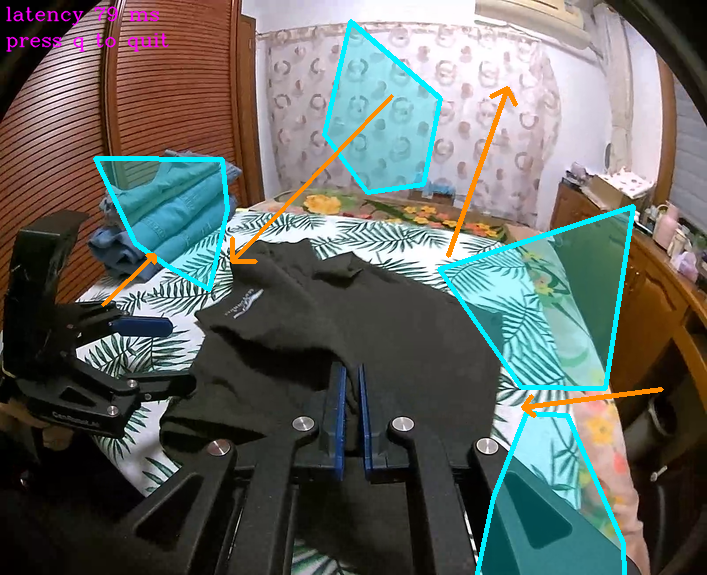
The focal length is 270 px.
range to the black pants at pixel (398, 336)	24.9 centimeters
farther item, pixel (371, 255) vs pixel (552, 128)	pixel (552, 128)
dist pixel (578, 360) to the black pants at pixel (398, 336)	63.2 centimeters
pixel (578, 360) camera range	53.0 centimeters
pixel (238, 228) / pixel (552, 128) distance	213.3 centimeters
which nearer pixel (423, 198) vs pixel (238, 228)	pixel (238, 228)
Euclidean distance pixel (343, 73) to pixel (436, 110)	73.8 centimeters
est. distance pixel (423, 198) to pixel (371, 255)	157.4 centimeters
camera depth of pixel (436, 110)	153.8 centimeters
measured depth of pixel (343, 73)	152.4 centimeters
